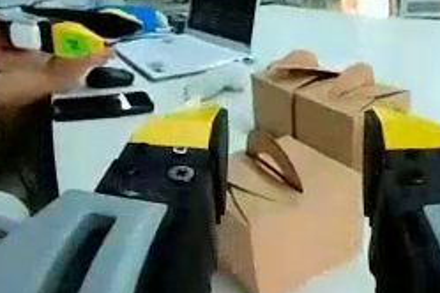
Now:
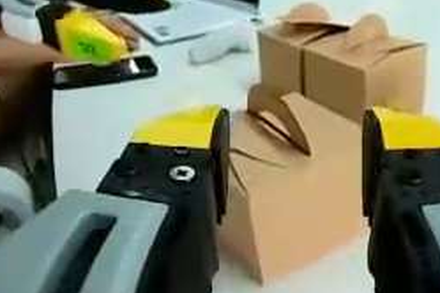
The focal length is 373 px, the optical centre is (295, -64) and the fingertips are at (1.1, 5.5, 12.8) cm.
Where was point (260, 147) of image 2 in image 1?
[257, 184]
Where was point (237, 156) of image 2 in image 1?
[237, 190]
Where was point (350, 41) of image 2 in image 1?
[339, 87]
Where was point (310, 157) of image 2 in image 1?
[302, 194]
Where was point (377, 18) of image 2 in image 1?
[364, 66]
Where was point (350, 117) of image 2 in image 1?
[338, 159]
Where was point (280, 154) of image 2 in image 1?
[275, 190]
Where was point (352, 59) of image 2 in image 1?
[341, 105]
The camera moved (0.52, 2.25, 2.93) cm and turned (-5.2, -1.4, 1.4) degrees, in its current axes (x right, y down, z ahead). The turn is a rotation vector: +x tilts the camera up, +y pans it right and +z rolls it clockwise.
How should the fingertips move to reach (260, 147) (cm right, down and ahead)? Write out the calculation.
In image 1: (257, 184)
Lens distortion: too large to triangulate
Estimated depth ~ 19.3 cm
Right of the camera ~ -2.1 cm
Down from the camera ~ 12.4 cm
Offset = (right, down, depth) - fingertips = (-2.1, 12.4, 19.3) - (1.1, 5.5, 12.8) = (-3.2, 6.9, 6.5) cm
Is that point where the fingertips would close? no
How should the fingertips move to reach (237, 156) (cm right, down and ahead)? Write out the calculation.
In image 1: (237, 190)
Lens distortion: too large to triangulate
Estimated depth ~ 18.4 cm
Right of the camera ~ -3.3 cm
Down from the camera ~ 12.5 cm
Offset = (right, down, depth) - fingertips = (-3.3, 12.5, 18.4) - (1.1, 5.5, 12.8) = (-4.4, 7.0, 5.6) cm
Is that point where the fingertips would close? no
